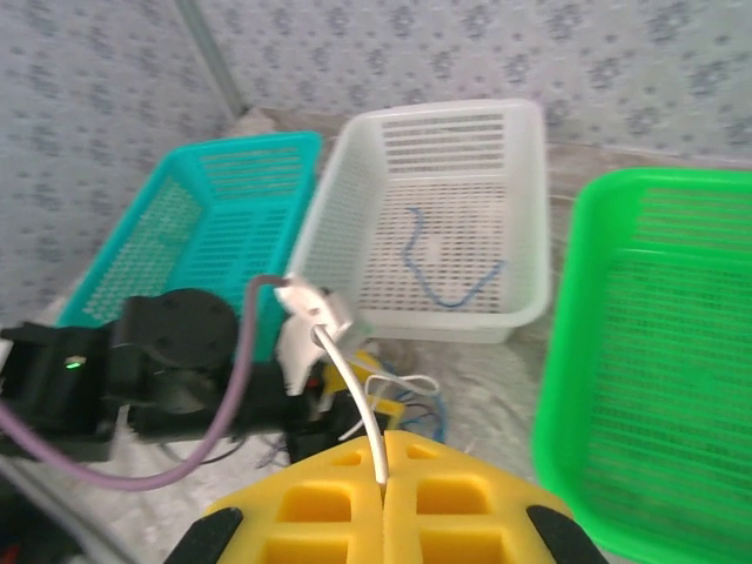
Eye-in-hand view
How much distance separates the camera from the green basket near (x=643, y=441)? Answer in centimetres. The camera is 40.6 cm from the green basket near (x=643, y=441).
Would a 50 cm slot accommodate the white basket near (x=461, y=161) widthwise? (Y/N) Y
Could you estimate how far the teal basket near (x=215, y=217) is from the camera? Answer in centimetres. 74.2 cm or so.
